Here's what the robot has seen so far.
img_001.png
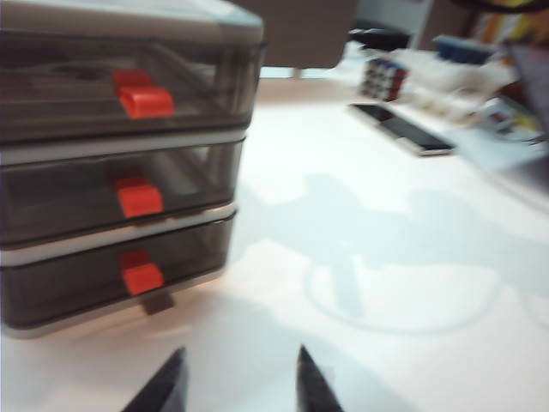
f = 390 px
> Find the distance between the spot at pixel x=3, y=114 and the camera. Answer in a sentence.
The camera is 14 centimetres from the spot at pixel x=3, y=114.
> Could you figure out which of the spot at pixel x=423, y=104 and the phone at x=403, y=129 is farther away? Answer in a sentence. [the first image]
I'd go with the spot at pixel x=423, y=104.
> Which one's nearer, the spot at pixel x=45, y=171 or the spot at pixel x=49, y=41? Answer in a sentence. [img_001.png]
I'd say the spot at pixel x=49, y=41.
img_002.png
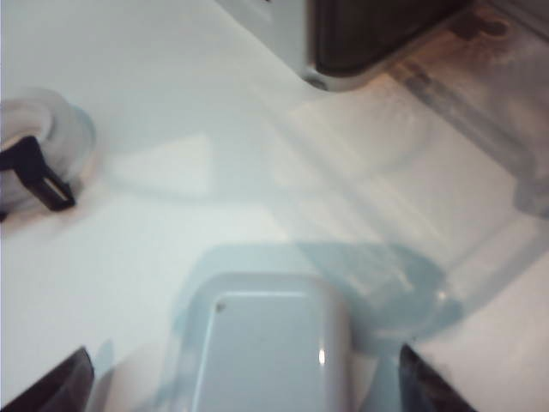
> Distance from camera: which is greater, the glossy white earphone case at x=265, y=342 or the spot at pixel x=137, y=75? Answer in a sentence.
The spot at pixel x=137, y=75 sits farther back.
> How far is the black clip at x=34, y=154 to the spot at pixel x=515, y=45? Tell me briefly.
roughly 19 centimetres
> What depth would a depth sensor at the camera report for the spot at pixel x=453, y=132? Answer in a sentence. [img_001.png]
The depth is 61 centimetres.
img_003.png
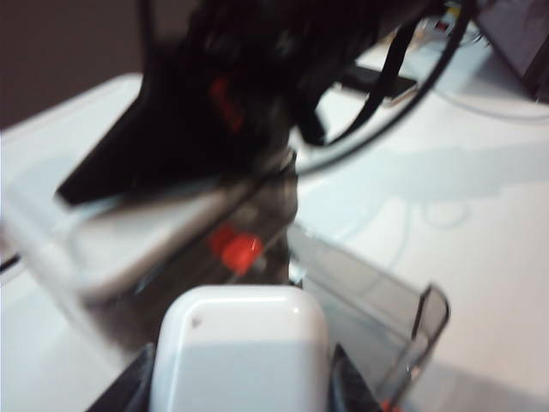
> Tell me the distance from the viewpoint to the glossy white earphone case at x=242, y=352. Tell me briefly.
Close to 9 centimetres.
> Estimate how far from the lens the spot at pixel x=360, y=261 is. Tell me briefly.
About 34 centimetres from the camera.
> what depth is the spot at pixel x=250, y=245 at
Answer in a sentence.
It's roughly 19 centimetres from the lens.
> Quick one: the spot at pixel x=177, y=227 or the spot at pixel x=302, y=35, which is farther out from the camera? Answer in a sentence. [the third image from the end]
My answer is the spot at pixel x=302, y=35.
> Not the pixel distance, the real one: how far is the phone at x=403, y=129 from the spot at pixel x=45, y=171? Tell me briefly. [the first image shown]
Estimated: 49 centimetres.
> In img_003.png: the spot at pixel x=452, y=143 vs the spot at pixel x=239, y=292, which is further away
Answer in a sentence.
My answer is the spot at pixel x=452, y=143.
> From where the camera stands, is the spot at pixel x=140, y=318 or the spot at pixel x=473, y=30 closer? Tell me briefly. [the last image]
The spot at pixel x=140, y=318, it seems.
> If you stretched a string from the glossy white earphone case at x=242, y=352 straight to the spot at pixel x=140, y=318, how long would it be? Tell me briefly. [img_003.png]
About 10 centimetres, straight-line.
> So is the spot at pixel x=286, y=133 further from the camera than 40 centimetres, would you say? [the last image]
No.
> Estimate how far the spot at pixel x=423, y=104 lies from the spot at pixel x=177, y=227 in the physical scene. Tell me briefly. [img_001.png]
Straight line: 59 centimetres.
